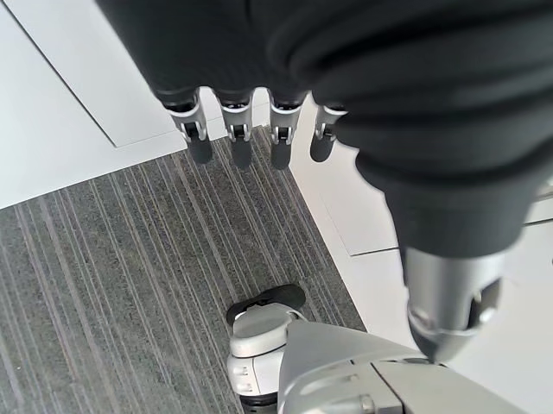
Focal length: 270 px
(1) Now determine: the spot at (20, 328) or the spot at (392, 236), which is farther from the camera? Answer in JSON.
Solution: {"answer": "spot at (20, 328)"}
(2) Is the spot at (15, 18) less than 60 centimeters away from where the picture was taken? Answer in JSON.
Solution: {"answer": true}
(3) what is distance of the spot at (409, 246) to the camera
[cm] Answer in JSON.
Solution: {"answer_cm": 6.4}
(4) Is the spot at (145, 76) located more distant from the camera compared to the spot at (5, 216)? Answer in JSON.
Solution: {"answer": false}
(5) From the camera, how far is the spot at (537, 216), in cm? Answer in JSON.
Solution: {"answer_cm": 23.2}
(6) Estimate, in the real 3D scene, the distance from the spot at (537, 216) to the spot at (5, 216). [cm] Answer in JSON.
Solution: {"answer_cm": 93.3}
